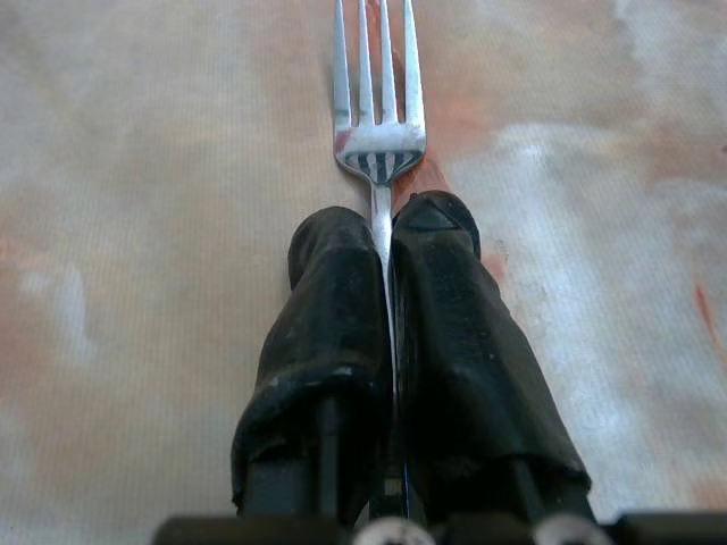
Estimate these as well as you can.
How far does the camera sit from the silver fork at <379, 139>? Measure in millimetres. Leave out the unit.
Answer: 111
What distance is pixel <412, 90> from the camera at? Measure in millimetres. Leave out the unit.
Answer: 118
I'd like to know which is nearer the camera: pixel <138, 403> or pixel <411, 98>.
Answer: pixel <138, 403>
Is pixel <699, 399> further away from the camera than pixel <685, 93>? Write 1 for yes and 0 for no.
Answer: 0
How far is pixel <156, 200> from where the picture was taken? Measure in millimetres. Leave out the unit.
Answer: 113
What's the spatial distance between the silver fork at <379, 139> and pixel <634, 451>? Measure in millimetres. Leave out the unit.
Answer: 84
